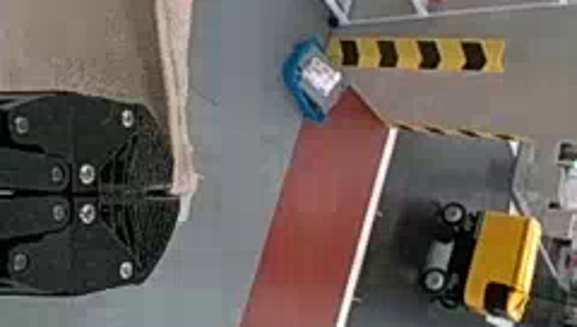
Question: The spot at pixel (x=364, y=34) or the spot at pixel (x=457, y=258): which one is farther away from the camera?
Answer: the spot at pixel (x=457, y=258)

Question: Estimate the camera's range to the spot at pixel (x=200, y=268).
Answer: 1.88 meters

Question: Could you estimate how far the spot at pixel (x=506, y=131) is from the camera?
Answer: 2.52 meters

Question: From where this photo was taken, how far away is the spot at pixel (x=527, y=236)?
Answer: 3.54 meters

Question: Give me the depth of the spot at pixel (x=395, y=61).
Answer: 2.22 meters

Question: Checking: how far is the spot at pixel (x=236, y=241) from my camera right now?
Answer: 2.02 meters

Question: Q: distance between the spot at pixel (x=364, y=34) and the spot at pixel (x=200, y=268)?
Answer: 1.21 meters

